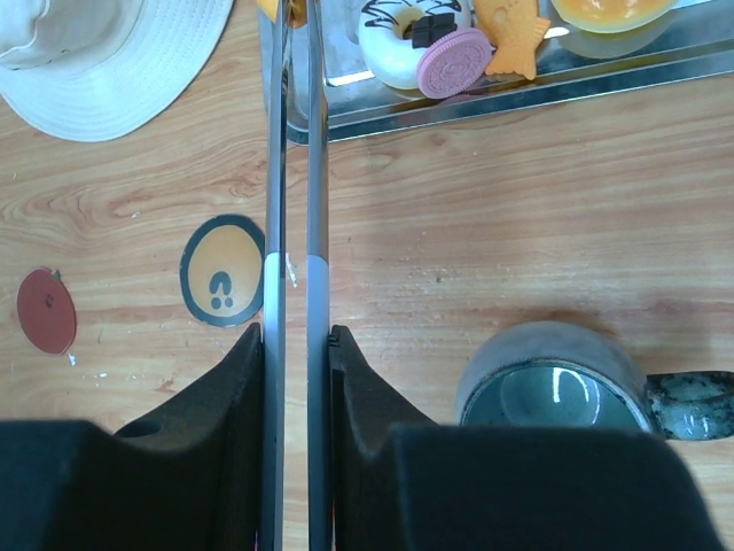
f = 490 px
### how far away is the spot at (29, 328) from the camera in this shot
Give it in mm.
about 460 millimeters

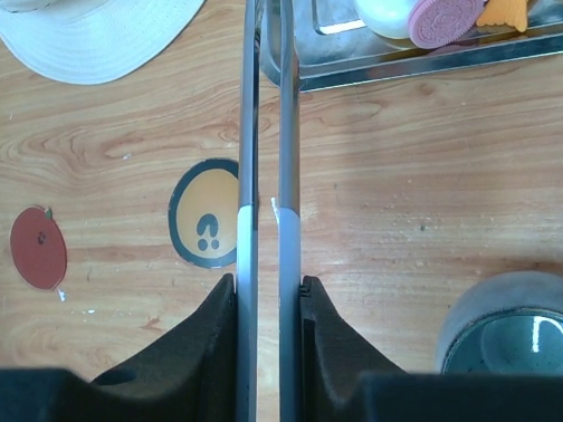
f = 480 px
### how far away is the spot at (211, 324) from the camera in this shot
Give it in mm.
about 101 millimeters

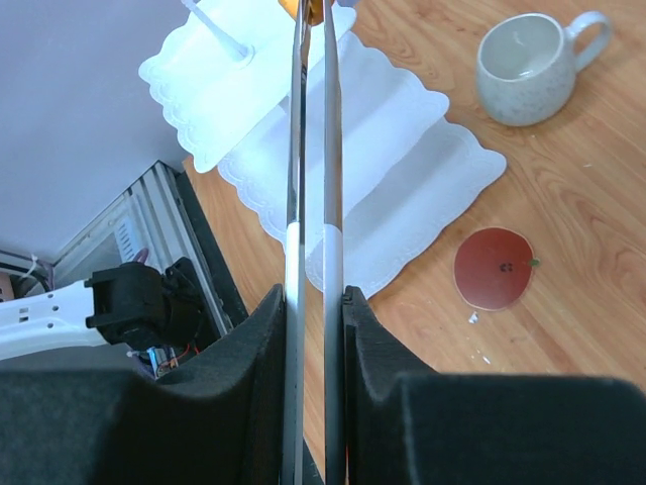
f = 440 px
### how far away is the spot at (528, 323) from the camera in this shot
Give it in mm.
about 405 millimeters

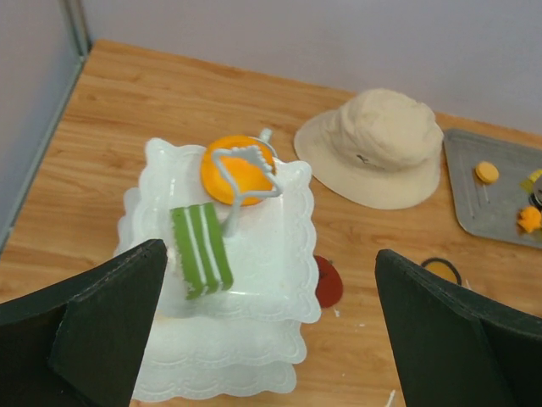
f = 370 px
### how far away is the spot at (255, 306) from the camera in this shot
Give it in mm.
about 274 millimeters

